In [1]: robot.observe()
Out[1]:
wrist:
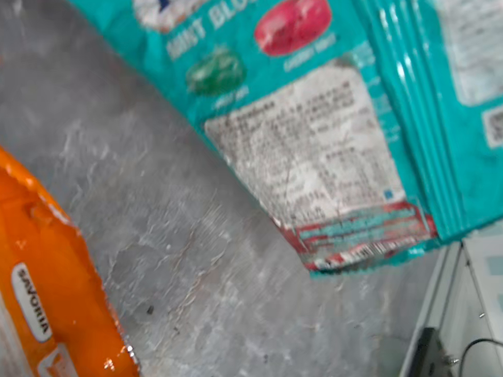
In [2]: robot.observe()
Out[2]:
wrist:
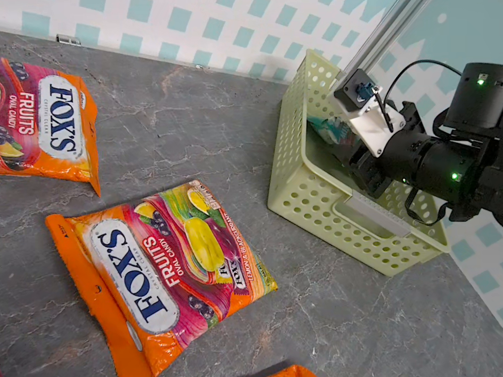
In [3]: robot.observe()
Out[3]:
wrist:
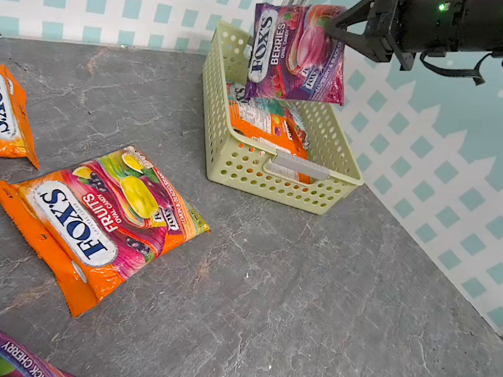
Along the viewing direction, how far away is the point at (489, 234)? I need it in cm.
The distance from the camera to the point at (489, 234) is 63.4 cm.
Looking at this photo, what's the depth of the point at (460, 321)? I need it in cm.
The point at (460, 321) appears at a camera distance of 54.4 cm.
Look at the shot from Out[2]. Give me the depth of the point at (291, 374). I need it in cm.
The range from the camera to the point at (291, 374) is 28.5 cm.
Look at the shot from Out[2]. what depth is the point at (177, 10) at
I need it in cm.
The point at (177, 10) lies at roughly 50.1 cm from the camera.
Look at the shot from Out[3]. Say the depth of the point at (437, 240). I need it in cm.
Relative to the camera, the point at (437, 240) sits at a depth of 68.9 cm.
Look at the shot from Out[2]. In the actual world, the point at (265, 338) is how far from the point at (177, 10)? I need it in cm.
Measured point to point, the point at (265, 338) and the point at (177, 10) are 42.6 cm apart.
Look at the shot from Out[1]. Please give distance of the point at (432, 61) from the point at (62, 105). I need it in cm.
The vector from the point at (432, 61) to the point at (62, 105) has a length of 12.0 cm.
